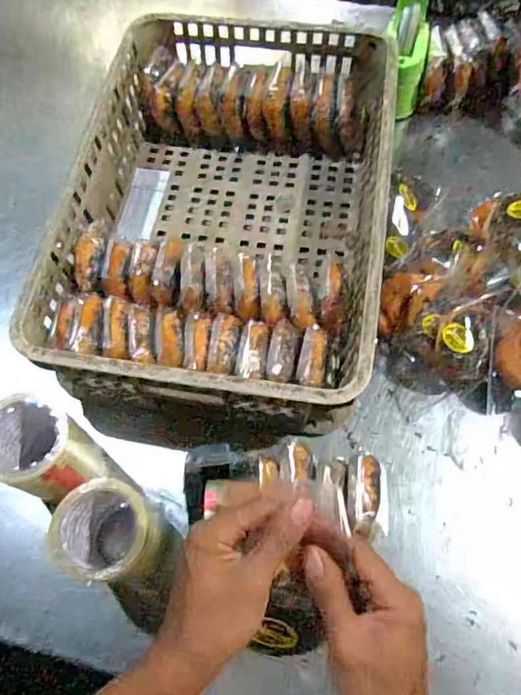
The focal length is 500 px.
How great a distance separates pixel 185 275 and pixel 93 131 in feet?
0.831

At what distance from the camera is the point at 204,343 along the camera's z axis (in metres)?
0.622

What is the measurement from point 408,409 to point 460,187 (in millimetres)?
383

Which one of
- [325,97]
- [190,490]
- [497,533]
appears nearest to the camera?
[190,490]

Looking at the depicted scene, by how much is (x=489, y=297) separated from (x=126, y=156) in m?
0.580

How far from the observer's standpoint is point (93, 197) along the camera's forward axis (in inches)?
28.30

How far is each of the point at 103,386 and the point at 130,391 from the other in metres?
0.036

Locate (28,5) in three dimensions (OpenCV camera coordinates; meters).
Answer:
(-0.476, -0.699, 1.056)

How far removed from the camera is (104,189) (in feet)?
2.463

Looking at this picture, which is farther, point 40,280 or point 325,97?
point 325,97

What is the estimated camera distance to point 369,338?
56.3cm

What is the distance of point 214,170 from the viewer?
85.5 cm

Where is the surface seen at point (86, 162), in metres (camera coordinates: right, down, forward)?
(-0.238, -0.252, 0.697)

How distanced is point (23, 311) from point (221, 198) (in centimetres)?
38.1

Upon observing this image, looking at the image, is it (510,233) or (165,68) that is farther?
(165,68)

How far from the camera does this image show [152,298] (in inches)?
25.61

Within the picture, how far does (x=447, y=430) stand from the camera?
2.172ft

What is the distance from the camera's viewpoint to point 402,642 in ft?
1.047

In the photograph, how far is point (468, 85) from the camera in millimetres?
861

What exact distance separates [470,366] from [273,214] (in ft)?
1.243

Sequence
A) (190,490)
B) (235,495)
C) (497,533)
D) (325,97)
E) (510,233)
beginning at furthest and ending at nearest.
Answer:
(325,97)
(510,233)
(497,533)
(190,490)
(235,495)

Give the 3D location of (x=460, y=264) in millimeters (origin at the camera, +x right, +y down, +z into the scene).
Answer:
(268, -111, 693)

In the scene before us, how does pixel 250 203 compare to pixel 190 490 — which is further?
pixel 250 203
